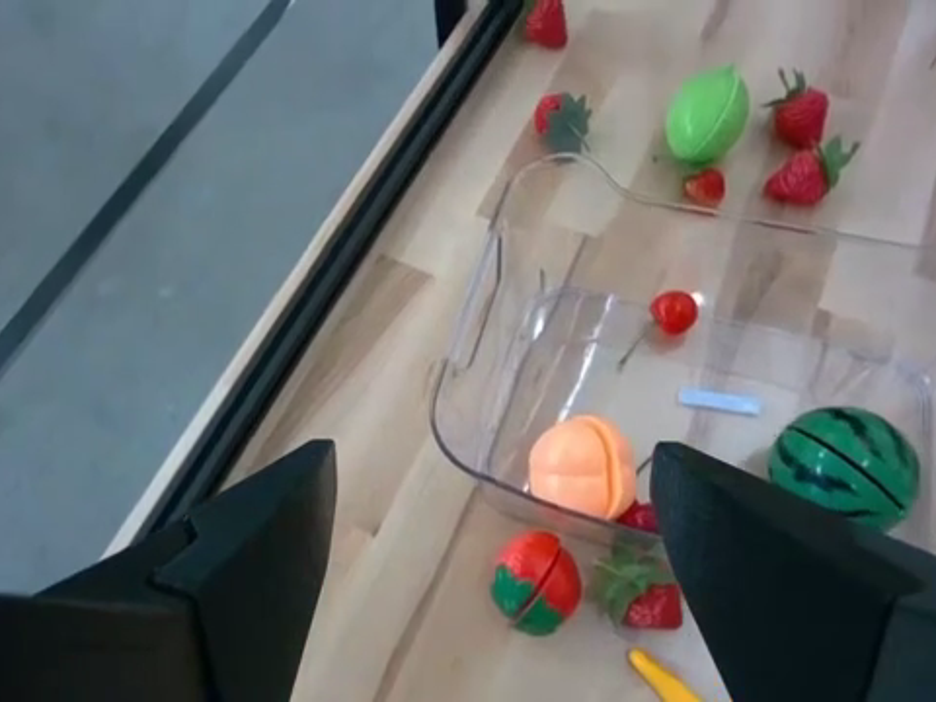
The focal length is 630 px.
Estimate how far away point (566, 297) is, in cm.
39.7
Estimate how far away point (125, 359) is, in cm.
143.3
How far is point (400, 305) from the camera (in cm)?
40.9
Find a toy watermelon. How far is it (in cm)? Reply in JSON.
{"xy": [843, 465], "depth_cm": 28.1}
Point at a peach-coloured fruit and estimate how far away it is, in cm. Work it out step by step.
Pixel: (584, 468)
Edge pixels: (532, 446), (633, 477)
Apparent span = sqrt((633 - 532)^2 + (477 - 446)^2) = 106 px
Physical span: about 5.0 cm
Distance = focal length * physical span / apparent span = 630 * 5.0 / 106 = 29.7 cm
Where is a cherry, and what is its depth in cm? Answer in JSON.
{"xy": [673, 311], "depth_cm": 36.5}
